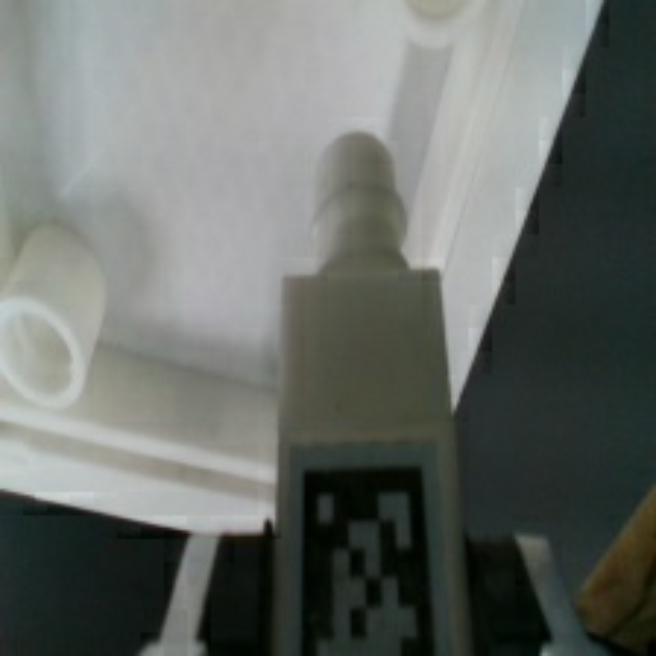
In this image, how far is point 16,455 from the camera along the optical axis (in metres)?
0.195

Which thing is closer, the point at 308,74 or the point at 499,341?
the point at 308,74

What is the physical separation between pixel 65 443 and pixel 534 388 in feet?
0.706

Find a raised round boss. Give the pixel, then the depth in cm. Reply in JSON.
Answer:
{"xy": [42, 311], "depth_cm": 16.8}

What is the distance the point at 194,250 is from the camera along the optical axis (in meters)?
0.188

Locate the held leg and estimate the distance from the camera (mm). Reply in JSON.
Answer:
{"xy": [364, 352], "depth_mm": 80}

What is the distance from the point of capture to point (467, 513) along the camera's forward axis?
0.267m

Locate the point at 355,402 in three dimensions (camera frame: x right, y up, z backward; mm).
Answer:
(4, -8, -78)

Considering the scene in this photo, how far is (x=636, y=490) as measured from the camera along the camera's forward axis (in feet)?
0.862

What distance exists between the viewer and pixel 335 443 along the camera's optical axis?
0.250 feet

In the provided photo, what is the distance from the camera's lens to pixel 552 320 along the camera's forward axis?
211mm

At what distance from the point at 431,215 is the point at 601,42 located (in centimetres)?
6.7

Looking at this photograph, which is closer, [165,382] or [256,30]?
[256,30]

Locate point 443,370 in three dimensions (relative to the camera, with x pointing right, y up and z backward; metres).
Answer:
(0.019, -0.005, -0.079)

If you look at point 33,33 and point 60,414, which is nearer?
point 33,33

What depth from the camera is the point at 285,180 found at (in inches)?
6.93

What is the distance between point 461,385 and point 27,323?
17.0cm

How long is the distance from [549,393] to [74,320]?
0.212 meters

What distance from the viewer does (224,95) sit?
0.533 ft
